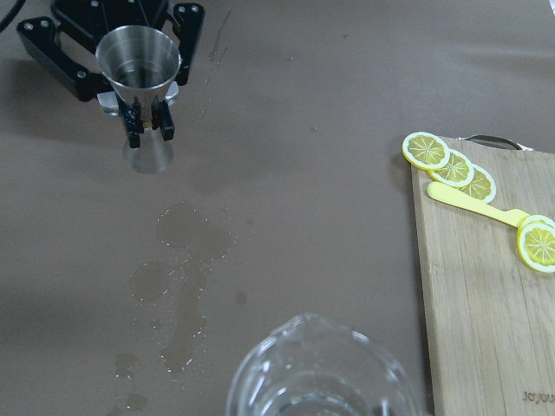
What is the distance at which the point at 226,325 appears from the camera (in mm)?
391

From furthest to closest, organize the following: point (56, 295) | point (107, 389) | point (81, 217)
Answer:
point (81, 217)
point (56, 295)
point (107, 389)

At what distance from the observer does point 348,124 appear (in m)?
0.53

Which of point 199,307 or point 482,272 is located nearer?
point 199,307

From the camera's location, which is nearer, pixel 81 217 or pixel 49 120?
pixel 81 217

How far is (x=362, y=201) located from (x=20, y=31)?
0.36 meters

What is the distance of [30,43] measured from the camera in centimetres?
26.6

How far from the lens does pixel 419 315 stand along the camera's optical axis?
426 mm

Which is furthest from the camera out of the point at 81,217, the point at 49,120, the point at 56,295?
the point at 49,120

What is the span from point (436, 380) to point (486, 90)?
1.413 ft

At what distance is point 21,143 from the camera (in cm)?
44.3

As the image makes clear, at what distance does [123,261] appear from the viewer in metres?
0.40

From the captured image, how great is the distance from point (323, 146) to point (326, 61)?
0.15m

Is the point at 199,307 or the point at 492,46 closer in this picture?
the point at 199,307

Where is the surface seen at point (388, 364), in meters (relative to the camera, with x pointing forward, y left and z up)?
(0.398, -0.110, -0.157)

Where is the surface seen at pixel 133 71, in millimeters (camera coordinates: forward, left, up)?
(258, 93, 87)

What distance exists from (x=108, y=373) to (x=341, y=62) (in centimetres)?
48.4

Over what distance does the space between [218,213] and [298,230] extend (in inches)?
3.57

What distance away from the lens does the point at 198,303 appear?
1.301 feet

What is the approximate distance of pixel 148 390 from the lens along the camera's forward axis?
356 millimetres

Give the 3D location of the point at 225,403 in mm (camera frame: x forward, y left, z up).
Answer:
(361, 48, -178)

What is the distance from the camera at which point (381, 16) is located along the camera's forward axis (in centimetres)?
63.8

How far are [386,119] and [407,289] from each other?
0.765 ft
